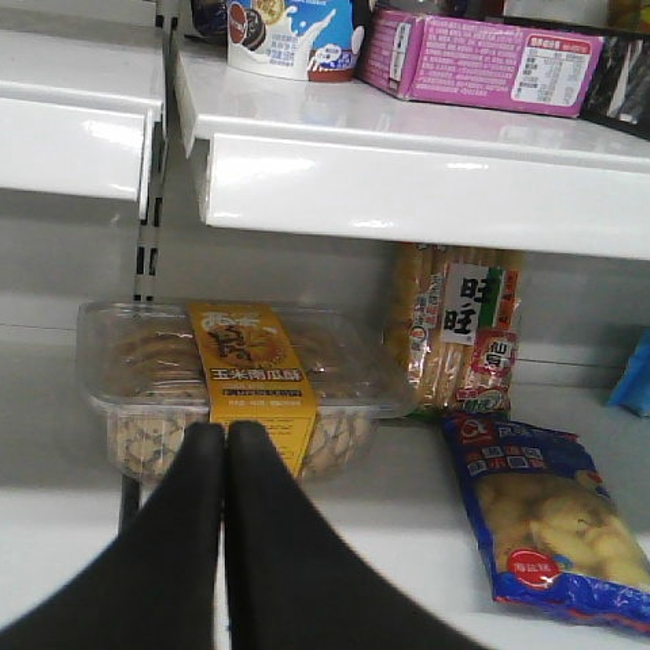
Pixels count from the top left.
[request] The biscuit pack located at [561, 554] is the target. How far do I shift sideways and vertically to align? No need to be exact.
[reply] 0.21 metres right and 0.23 metres down, roughly.
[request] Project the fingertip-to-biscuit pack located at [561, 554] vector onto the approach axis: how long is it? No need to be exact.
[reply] Approximately 0.24 metres.
